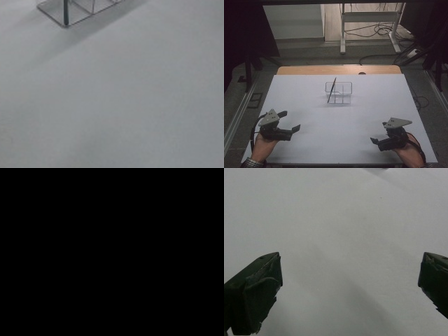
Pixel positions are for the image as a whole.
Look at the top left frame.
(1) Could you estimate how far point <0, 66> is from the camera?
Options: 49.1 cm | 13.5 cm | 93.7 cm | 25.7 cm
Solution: 25.7 cm
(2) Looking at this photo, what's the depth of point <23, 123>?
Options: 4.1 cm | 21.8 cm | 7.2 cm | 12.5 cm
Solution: 21.8 cm
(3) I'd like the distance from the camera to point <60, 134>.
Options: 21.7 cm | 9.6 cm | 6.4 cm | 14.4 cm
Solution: 21.7 cm
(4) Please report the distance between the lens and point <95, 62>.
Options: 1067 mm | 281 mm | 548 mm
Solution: 281 mm
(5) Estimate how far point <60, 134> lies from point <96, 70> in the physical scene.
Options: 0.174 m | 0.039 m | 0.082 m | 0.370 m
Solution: 0.082 m
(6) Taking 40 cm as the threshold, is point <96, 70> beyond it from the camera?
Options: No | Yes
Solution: No
